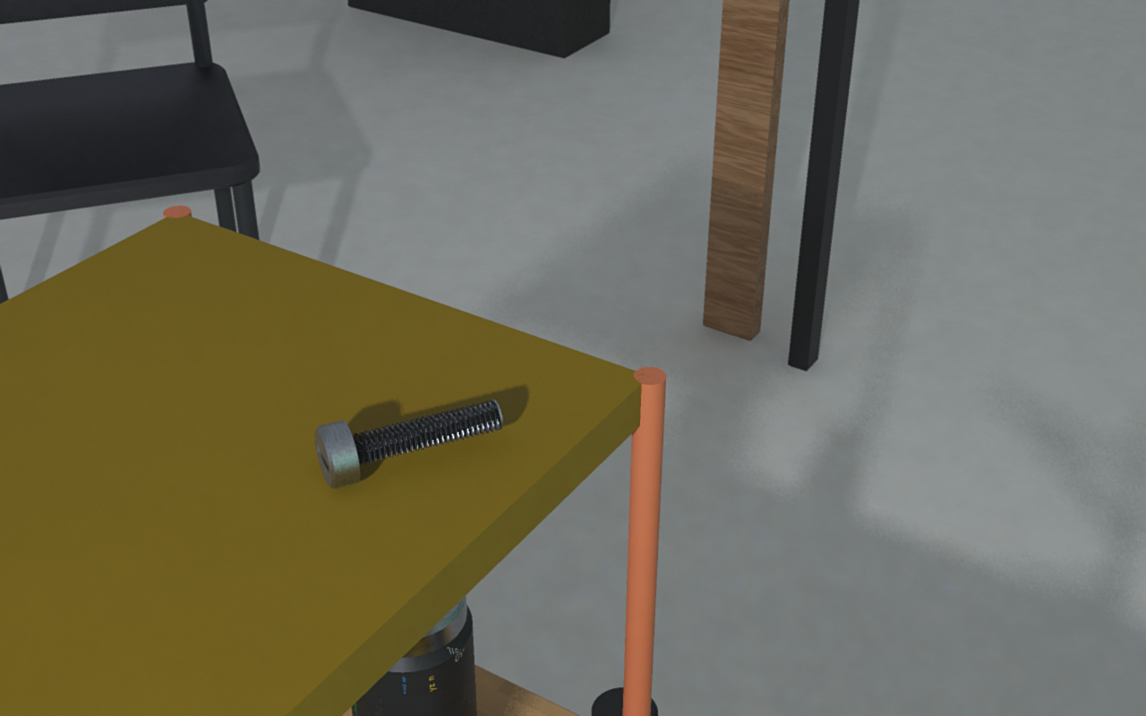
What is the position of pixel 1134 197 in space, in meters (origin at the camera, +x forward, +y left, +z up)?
(2.884, -1.143, 0.327)

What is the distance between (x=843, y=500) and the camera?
2.06 m

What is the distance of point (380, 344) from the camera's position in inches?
19.00

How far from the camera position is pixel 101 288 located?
51.3cm

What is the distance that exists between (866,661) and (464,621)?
121.6 cm

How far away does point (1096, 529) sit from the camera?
200.5cm

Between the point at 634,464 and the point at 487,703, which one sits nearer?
the point at 634,464

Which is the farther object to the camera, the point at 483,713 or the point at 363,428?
the point at 483,713

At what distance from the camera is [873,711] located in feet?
5.63

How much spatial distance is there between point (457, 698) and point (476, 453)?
0.29 meters

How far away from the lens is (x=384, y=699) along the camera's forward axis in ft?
2.20

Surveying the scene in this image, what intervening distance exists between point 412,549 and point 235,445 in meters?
0.08

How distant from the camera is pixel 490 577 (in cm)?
191.6

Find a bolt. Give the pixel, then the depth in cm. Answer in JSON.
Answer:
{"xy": [397, 438], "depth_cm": 41.7}

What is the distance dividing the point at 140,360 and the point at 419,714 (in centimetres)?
27.3

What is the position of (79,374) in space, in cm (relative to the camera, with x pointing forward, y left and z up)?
(46.6, 16.2, -0.5)

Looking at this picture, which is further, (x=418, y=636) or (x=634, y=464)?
(x=634, y=464)

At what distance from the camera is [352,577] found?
0.38m
